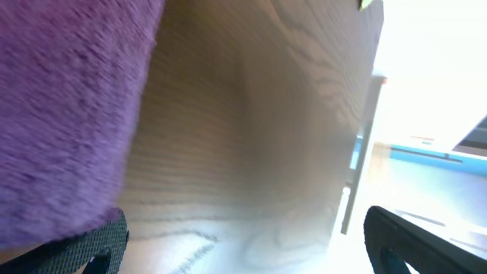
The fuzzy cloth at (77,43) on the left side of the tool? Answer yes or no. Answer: Yes.
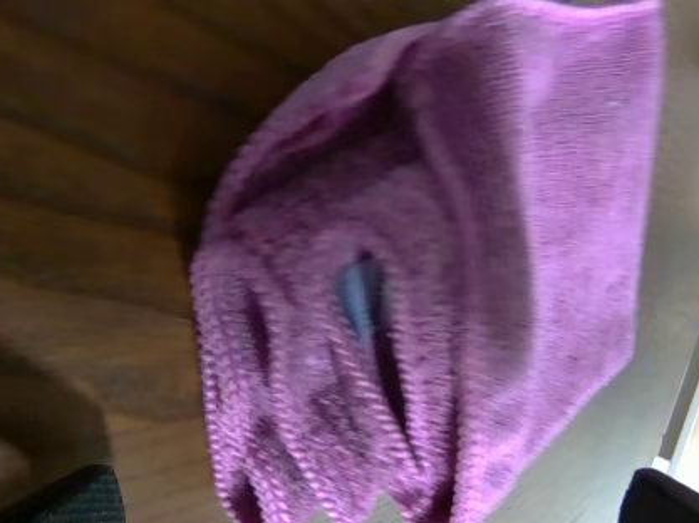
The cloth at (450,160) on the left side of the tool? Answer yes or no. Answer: No.
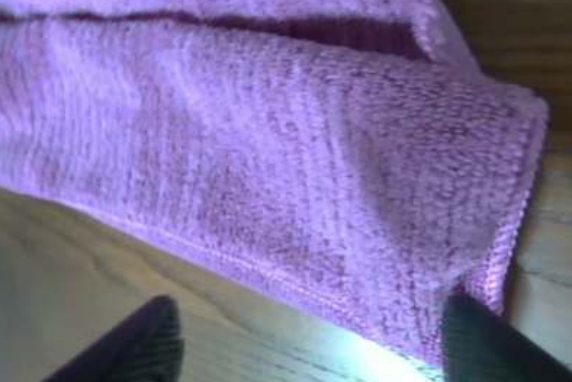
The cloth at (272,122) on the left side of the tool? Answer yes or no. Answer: Yes.
